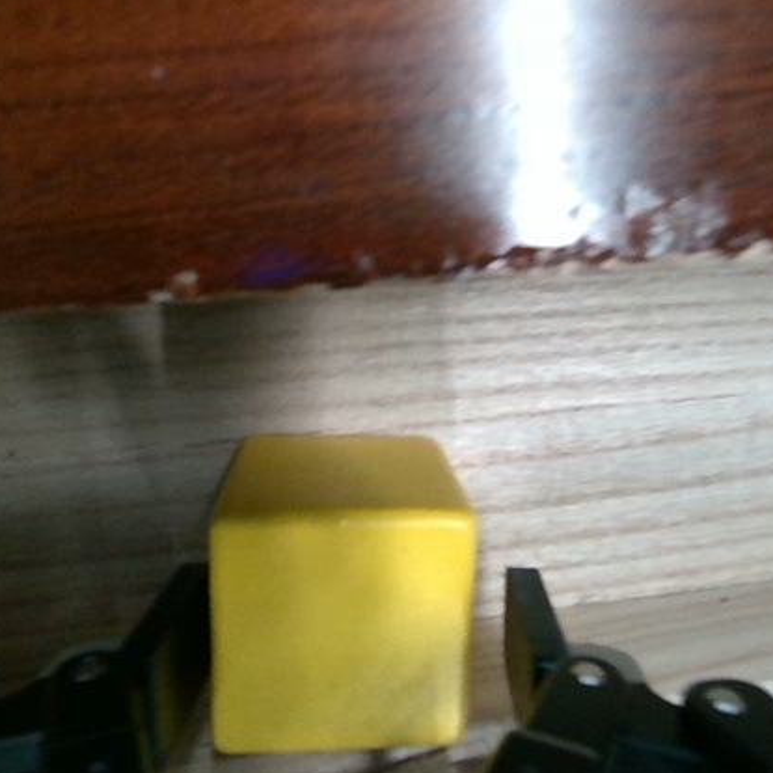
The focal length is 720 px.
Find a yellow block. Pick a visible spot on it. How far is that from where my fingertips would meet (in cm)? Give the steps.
Where the fingertips would meet: pixel (365, 602), depth ≈ 16.4 cm
Yellow block: pixel (343, 537), depth ≈ 13.0 cm
Forward = object depth - fingertip depth = 13.0 - 16.4 = -3.4 cm
Right of the fingertips ≈ -0.2 cm
Down from the fingertips ≈ -2.4 cm
Straight-line distance = √(forward² + right² + down²) = √((-3.4)² + (-0.2)² + (-2.4)²) = 4.2 cm
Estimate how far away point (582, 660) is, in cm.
11.4
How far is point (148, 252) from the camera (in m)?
0.083
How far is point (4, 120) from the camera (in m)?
0.080
